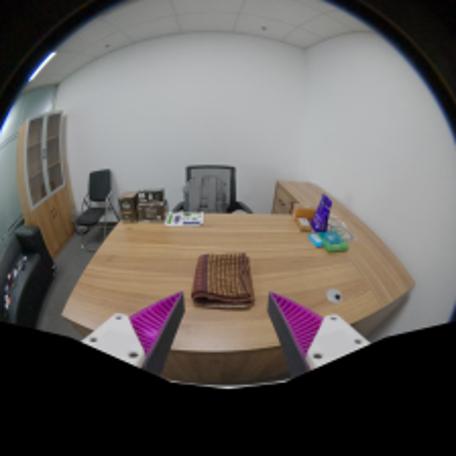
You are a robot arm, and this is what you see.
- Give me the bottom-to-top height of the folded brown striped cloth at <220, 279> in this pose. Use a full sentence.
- The folded brown striped cloth at <220, 279> rises 0.051 m from the work surface.
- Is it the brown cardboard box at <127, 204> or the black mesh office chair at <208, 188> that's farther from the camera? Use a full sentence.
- Between the brown cardboard box at <127, 204> and the black mesh office chair at <208, 188>, the more distant from the lens is the black mesh office chair.
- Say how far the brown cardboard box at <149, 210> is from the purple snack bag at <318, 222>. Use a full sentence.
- As the crow flies, the brown cardboard box at <149, 210> to the purple snack bag at <318, 222> is 0.856 m.
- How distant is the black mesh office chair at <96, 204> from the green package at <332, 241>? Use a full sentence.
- The 3D distance between the green package at <332, 241> and the black mesh office chair at <96, 204> comes to 2.560 m.
